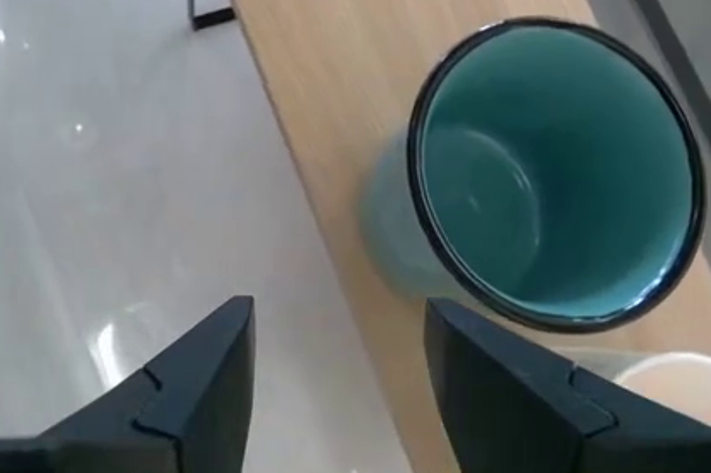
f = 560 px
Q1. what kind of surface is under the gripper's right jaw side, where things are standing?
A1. a light wood-look surface

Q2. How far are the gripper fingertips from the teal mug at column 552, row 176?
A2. 0.192 metres

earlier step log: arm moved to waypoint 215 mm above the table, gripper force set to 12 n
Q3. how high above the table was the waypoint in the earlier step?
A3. 215 mm

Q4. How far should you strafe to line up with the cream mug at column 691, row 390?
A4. right: 0.131 metres

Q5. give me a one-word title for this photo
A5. cup

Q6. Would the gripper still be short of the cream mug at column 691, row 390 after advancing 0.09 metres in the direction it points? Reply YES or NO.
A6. NO

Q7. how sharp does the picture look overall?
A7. a bit soft and blurry

